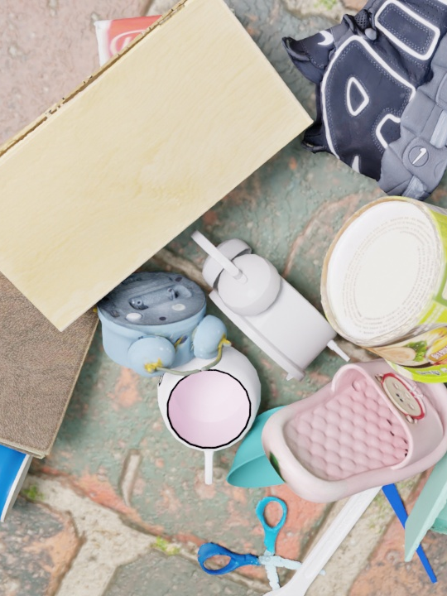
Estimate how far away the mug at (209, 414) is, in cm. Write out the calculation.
Endpoints: (228, 344), (208, 484)
True size ≈ 12.4 cm
Apparent size = √((228 − 208)² + (484 − 344)²) = 141 px
Focal length ≈ 760 px
Depth = focal length × true size ÷ apparent size = 760 × 12.4 ÷ 141 = 66.8 cm
